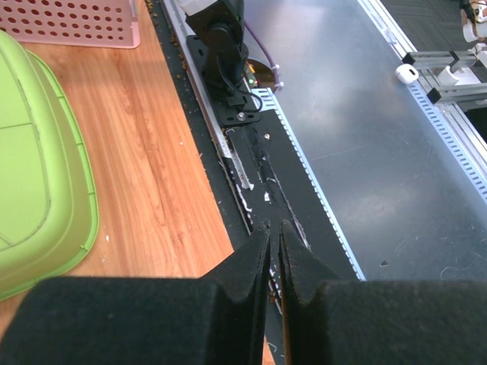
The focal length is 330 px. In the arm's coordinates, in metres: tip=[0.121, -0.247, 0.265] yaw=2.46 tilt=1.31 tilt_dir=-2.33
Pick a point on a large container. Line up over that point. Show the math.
Large container: at (21, 199)
Going straight down, the gripper lands at: (203, 290)
Error right in the image ≈ -0.157 m
Error up in the image ≈ 0.043 m
Image right, in the arm's axes = (cos(yaw), sin(yaw)) = (cos(2.46), sin(2.46)) = (-0.777, 0.630)
Image up, in the arm's axes = (-sin(yaw), cos(yaw)) = (-0.630, -0.777)
Move = error right × image right + error up × image up = -0.157 × (-0.777, 0.630) + 0.043 × (-0.630, -0.777) = (0.095, -0.132) m
Target = tip + move = (0.121, -0.247) + (0.095, -0.132) = (0.216, -0.379) m
Length of the move = √(0.095² + (-0.132)²) = 0.163 m
Lined up before moving (within 0.02 m)? 0.163 ≥ 0.02, so no
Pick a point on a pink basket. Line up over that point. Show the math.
Pink basket: at (71, 22)
Going straight down, the gripper lands at: (203, 290)
Error right in the image ≈ -0.211 m
Error up in the image ≈ 0.317 m
Image right, in the arm's axes = (cos(yaw), sin(yaw)) = (cos(2.46), sin(2.46)) = (-0.777, 0.630)
Image up, in the arm's axes = (-sin(yaw), cos(yaw)) = (-0.630, -0.777)
Move = error right × image right + error up × image up = -0.211 × (-0.777, 0.630) + 0.317 × (-0.630, -0.777) = (-0.036, -0.379) m
Target = tip + move = (0.121, -0.247) + (-0.036, -0.379) = (0.085, -0.626) m
Length of the move = √((-0.036)² + (-0.379)²) = 0.381 m
Lined up before moving (within 0.02 m)? 0.381 ≥ 0.02, so no
